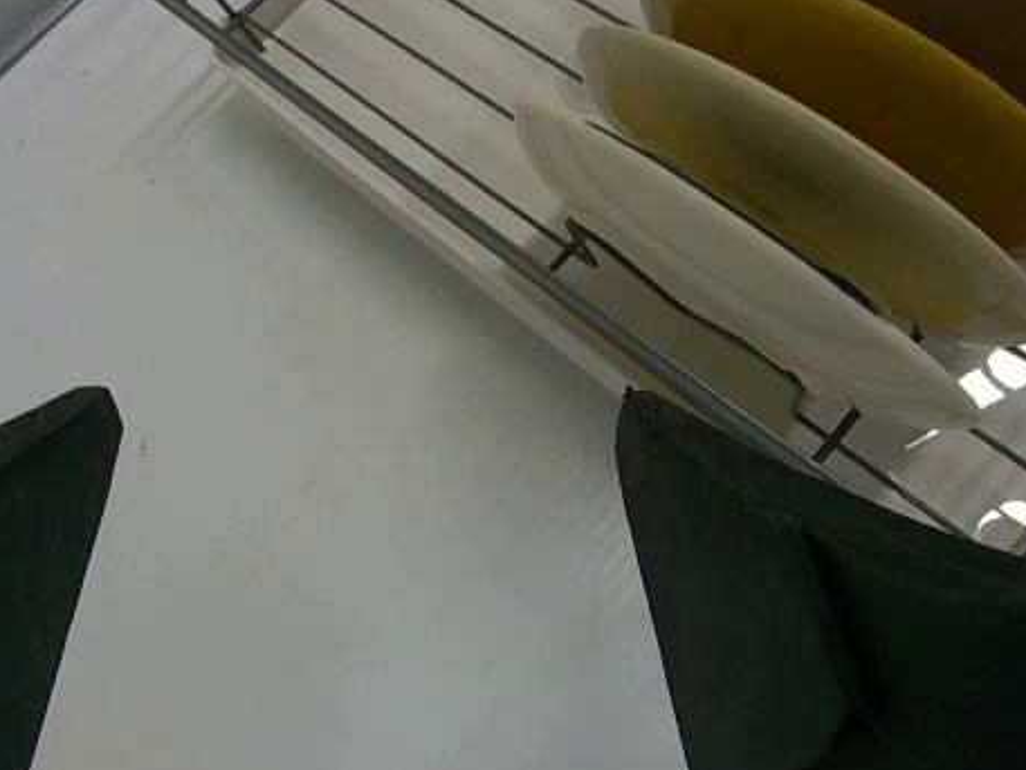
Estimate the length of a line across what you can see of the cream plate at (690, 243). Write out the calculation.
Physical size ~ 13.6 cm
Opposite edges: (517, 126), (954, 425)
Apparent size = sqrt((954 - 517)**2 + (425 - 126)**2) = 529 px
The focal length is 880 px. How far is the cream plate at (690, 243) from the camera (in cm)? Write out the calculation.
Distance = focal length * physical size / apparent size = 880 * 13.6 / 529 = 22.6 cm
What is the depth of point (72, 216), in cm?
44.6
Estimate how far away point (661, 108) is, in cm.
22.7
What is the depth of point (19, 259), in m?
0.444
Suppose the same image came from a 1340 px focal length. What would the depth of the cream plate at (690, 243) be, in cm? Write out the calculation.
Distance = focal length * physical size / apparent size = 1340 * 13.6 / 529 = 34.4 cm
